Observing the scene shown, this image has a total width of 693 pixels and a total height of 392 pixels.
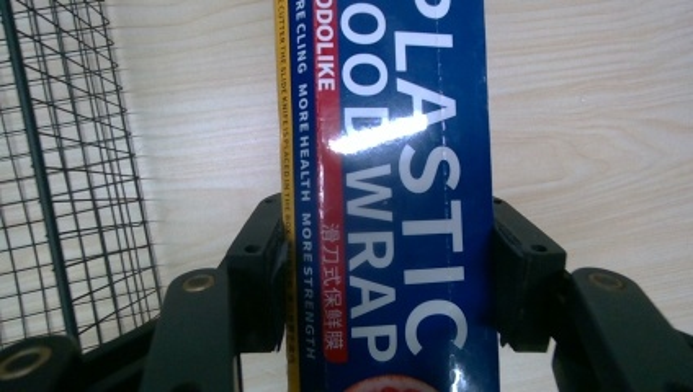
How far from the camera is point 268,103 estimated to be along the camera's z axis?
21.5 cm

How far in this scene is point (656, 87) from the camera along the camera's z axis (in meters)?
0.23

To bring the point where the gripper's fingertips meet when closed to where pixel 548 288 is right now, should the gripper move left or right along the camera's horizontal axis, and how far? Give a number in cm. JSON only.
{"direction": "right", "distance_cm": 2.9}

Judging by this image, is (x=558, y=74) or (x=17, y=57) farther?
(x=558, y=74)

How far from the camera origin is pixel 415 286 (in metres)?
0.07

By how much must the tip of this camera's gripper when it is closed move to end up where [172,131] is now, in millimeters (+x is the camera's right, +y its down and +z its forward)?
(-113, -46, 96)

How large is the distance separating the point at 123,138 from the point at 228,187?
0.219 ft

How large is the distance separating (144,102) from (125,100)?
0.44 inches

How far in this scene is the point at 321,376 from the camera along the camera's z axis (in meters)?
0.07

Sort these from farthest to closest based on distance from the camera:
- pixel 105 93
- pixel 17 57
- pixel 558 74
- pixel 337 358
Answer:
pixel 558 74 > pixel 105 93 > pixel 17 57 > pixel 337 358

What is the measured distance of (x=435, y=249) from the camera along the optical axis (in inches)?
2.89

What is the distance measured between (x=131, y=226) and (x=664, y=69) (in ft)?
1.16

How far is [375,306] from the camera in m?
0.07

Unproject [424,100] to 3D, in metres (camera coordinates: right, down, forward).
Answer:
(0.016, -0.020, 0.074)

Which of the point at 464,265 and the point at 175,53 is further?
the point at 175,53

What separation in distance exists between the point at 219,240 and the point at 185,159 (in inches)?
2.08

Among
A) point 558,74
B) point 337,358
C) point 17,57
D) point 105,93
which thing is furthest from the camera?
point 558,74

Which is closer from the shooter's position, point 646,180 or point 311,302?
point 311,302

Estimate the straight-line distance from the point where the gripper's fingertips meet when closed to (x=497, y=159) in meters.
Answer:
0.15

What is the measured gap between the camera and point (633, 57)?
0.23 meters

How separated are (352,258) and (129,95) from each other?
0.20m

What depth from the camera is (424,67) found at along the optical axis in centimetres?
7.5

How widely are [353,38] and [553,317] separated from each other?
0.07 metres

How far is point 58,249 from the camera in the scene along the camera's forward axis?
12.9 centimetres

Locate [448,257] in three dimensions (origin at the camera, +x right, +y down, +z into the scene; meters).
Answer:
(0.021, 0.013, 0.074)

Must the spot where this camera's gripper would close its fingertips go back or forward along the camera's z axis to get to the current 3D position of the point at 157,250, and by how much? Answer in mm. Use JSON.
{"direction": "forward", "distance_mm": 97}

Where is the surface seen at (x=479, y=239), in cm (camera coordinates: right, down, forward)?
(2.8, 0.9, 7.6)
